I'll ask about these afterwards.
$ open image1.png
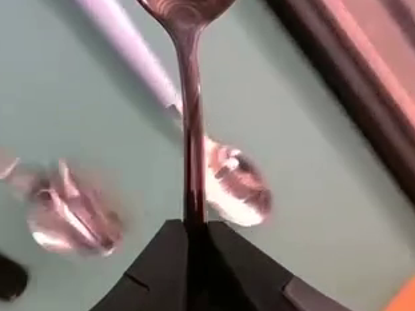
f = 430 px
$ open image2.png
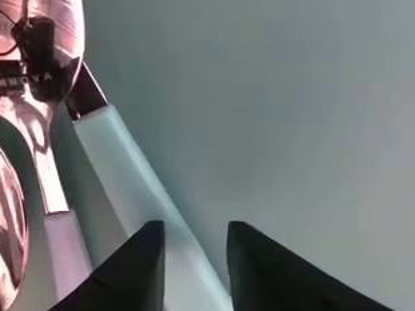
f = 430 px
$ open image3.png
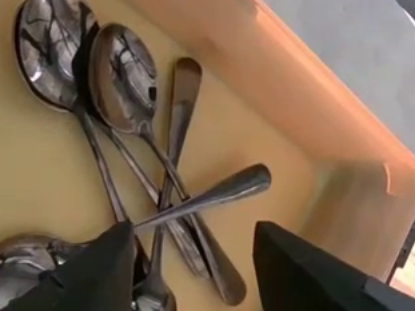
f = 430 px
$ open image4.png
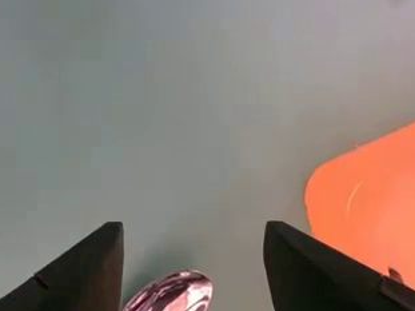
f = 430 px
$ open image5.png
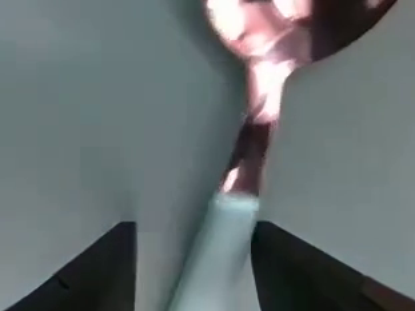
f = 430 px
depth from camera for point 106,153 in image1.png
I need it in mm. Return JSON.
{"answer_mm": 195}
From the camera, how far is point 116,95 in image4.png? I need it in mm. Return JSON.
{"answer_mm": 202}
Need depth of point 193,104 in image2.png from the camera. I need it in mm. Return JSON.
{"answer_mm": 105}
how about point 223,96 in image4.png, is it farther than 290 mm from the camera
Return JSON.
{"answer": false}
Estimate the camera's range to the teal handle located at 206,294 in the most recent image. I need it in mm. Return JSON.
{"answer_mm": 111}
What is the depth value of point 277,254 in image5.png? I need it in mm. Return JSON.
{"answer_mm": 92}
